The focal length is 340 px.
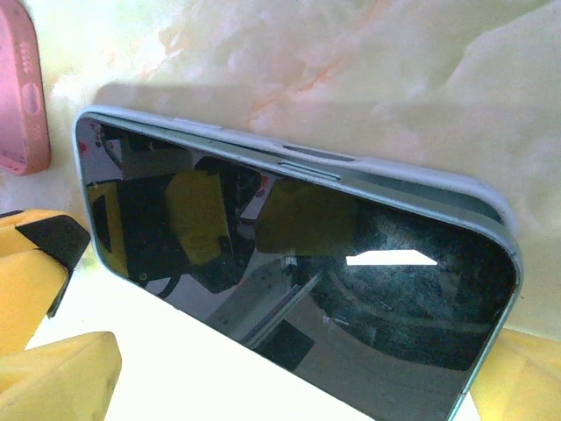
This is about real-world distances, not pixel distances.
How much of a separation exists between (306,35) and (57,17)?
10.2 centimetres

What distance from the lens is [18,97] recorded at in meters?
0.140

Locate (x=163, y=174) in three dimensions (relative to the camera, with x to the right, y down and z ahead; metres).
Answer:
(-0.040, -0.012, 0.115)

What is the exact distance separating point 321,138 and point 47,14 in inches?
4.69

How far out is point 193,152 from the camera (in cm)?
10.5

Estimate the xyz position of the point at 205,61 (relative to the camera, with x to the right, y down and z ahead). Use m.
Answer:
(-0.025, -0.048, 0.110)

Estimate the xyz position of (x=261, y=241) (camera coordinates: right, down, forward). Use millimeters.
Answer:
(-6, 9, 104)

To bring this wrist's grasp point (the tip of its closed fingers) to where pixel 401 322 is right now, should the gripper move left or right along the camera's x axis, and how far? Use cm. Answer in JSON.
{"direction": "right", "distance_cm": 3.0}

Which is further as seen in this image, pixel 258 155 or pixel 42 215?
pixel 42 215

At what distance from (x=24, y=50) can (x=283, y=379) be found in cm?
17.0

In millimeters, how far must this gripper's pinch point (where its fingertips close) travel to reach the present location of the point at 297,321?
15

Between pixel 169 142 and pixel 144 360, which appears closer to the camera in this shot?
pixel 169 142

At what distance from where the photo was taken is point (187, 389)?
0.580 feet

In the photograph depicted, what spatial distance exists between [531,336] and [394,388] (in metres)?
0.039

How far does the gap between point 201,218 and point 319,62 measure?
2.39 inches

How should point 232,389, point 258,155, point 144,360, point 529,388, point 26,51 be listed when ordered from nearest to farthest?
point 529,388, point 258,155, point 26,51, point 232,389, point 144,360

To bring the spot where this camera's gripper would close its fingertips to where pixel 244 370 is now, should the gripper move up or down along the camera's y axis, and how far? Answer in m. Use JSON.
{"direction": "down", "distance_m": 0.035}

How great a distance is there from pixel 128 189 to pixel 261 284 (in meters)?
0.062

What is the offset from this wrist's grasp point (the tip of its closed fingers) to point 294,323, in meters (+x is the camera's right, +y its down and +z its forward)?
(0.002, -0.001, 0.016)

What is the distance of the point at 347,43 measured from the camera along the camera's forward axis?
91mm

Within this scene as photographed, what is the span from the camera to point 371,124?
3.76 inches

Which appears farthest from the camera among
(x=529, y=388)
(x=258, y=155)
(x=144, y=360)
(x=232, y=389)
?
(x=144, y=360)

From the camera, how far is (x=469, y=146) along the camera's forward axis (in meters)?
0.087

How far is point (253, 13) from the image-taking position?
98 mm

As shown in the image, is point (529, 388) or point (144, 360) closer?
point (529, 388)

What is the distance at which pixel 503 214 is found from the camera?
89 millimetres

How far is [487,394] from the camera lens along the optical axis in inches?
3.25
